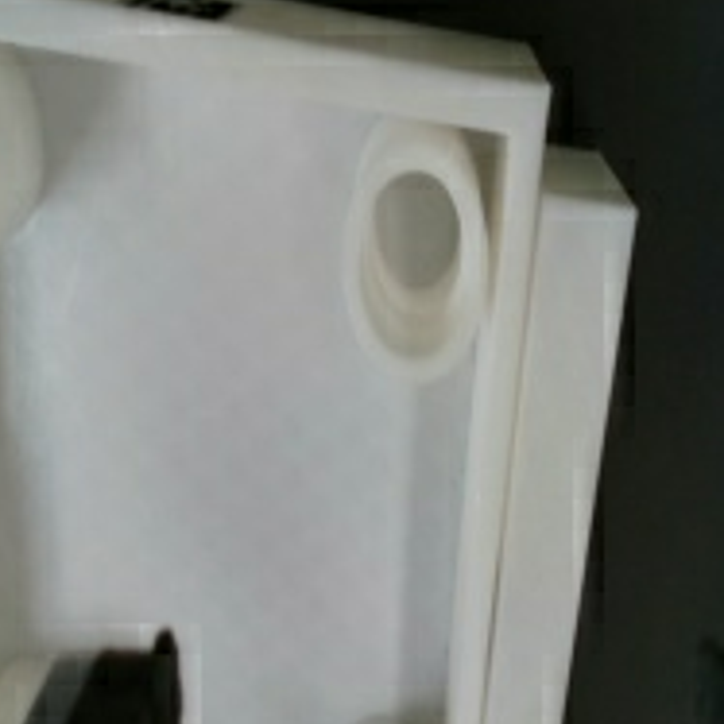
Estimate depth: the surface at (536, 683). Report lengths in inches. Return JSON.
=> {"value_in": 6.5}
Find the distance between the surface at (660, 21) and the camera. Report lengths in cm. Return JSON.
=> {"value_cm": 14.8}
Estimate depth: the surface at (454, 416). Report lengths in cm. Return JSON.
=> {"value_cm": 17.4}
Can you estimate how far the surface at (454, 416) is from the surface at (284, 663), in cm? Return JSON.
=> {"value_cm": 7.4}
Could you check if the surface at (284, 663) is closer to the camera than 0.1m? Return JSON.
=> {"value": false}
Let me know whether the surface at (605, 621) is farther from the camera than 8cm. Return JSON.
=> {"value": true}
